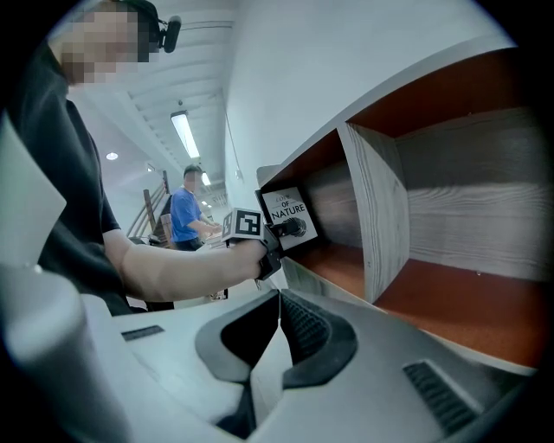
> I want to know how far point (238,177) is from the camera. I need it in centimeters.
Somewhere near 138.6 centimeters.
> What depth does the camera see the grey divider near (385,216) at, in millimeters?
About 122 millimeters from the camera.
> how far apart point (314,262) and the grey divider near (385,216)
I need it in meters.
Straight line: 0.189 meters.
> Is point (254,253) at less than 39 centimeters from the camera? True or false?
True
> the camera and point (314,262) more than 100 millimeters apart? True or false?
True
